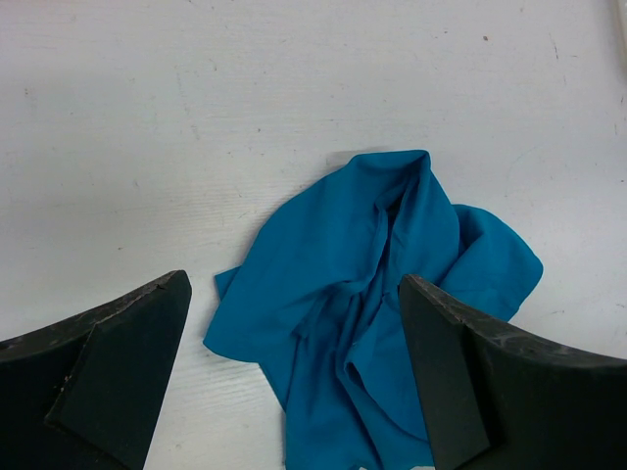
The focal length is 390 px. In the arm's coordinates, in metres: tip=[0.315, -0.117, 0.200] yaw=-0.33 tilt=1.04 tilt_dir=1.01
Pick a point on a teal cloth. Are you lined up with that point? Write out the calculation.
Teal cloth: pixel (308, 310)
Where the gripper would land if it went straight down: (222, 282)
Offset right in the picture: about 0.063 m
Offset up in the picture: about -0.023 m
Picture right, in the arm's axes = (cos(yaw), sin(yaw)) = (cos(-0.33), sin(-0.33)) = (0.946, -0.324)
Picture up, in the arm's axes = (-sin(yaw), cos(yaw)) = (0.324, 0.946)
Move = offset right * picture right + offset up * picture up = 0.063 * (0.946, -0.324) + (-0.023) * (0.324, 0.946) = (0.052, -0.042) m
New position = tip + move = (0.315, -0.117) + (0.052, -0.042) = (0.367, -0.159) m
Distance to move = sqrt(0.052^2 + (-0.042)^2) = 0.067 m
Lined up (within 0.02 m)? 0.067 >= 0.02, so no
